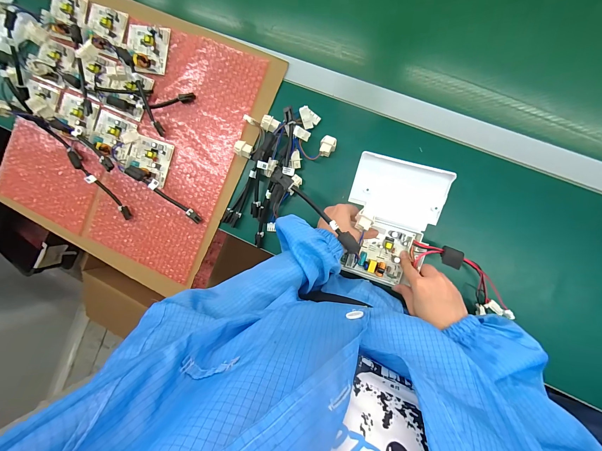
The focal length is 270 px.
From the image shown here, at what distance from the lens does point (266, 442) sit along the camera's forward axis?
5.74 inches

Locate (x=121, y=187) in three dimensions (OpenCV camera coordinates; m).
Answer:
(-0.360, -0.076, 0.540)

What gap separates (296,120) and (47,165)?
21.66 inches

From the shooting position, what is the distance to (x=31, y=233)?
1.069 metres

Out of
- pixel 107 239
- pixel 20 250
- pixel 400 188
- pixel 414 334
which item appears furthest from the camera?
pixel 20 250

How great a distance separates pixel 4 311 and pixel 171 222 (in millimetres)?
1255

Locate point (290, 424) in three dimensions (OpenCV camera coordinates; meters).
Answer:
(-0.006, 0.114, 0.153)

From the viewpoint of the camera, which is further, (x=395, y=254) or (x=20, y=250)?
(x=20, y=250)

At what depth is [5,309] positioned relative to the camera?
45.21 inches

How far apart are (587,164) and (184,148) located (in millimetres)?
661

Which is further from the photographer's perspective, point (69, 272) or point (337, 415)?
point (69, 272)

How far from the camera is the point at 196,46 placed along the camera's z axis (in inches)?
19.66

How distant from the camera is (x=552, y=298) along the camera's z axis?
423 millimetres

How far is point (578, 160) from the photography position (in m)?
0.397

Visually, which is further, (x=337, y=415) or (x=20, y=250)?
(x=20, y=250)

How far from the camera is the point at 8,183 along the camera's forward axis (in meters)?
0.587

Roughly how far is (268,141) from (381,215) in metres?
0.221

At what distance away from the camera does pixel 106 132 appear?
1.782 feet

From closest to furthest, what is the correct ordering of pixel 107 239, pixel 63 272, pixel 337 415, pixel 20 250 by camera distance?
pixel 337 415
pixel 107 239
pixel 20 250
pixel 63 272

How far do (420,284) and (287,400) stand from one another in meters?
0.254

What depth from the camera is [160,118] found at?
52.4cm

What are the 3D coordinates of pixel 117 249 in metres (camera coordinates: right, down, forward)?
(-0.371, 0.049, 0.542)

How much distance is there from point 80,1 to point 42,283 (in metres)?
1.264
